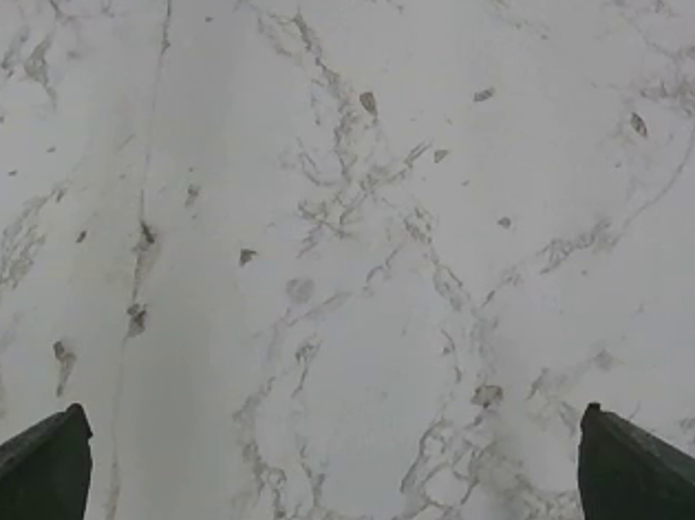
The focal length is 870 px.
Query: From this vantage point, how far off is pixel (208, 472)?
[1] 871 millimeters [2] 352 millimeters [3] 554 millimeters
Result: 2
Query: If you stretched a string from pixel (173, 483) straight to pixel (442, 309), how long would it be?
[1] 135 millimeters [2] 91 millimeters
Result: 1
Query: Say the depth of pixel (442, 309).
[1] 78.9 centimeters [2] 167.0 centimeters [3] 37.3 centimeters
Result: 3
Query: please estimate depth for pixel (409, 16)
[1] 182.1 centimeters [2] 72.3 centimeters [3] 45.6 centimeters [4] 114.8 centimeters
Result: 3
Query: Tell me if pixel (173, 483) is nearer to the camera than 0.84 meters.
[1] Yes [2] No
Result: 1
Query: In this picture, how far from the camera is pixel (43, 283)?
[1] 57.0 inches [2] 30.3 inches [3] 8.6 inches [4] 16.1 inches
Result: 4
